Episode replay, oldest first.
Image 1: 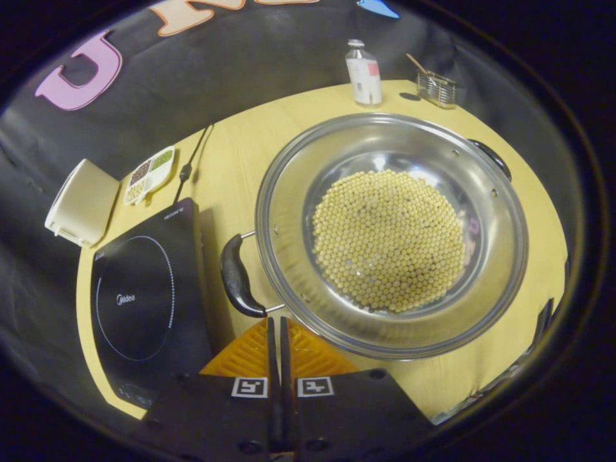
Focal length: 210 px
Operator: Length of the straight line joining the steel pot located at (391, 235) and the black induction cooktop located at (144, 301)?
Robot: 12.4 in.
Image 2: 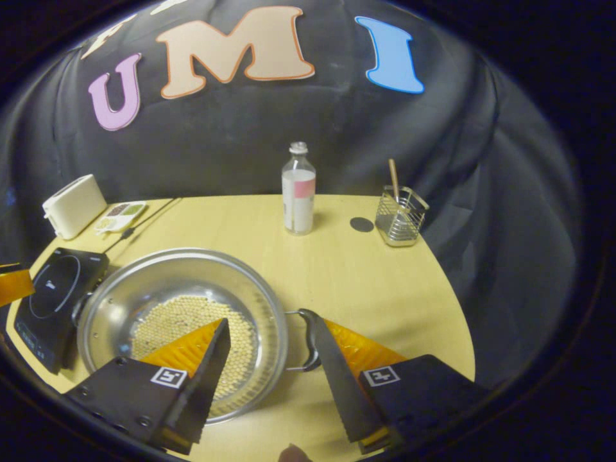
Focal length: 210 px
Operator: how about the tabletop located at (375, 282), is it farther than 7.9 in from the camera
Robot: Yes.
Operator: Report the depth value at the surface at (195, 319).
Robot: 9.6 in.
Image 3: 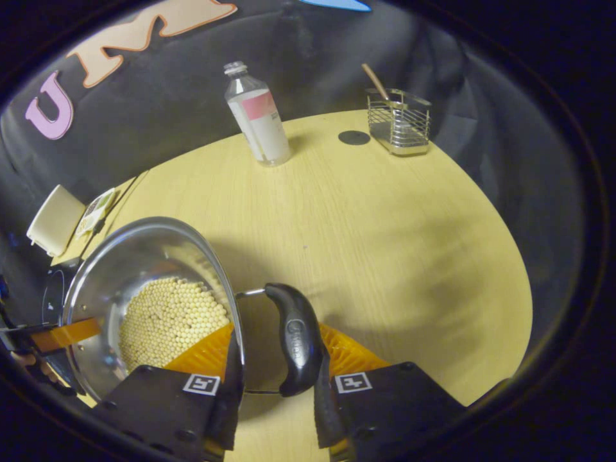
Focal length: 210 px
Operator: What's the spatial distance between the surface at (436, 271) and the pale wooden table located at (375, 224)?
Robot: 3.4 in.
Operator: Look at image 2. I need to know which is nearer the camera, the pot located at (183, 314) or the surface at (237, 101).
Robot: The pot located at (183, 314).
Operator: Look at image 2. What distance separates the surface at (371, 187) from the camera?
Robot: 21.7 in.
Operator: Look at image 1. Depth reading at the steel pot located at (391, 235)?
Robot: 9.0 in.
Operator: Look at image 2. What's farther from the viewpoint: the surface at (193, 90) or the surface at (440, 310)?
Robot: The surface at (193, 90).
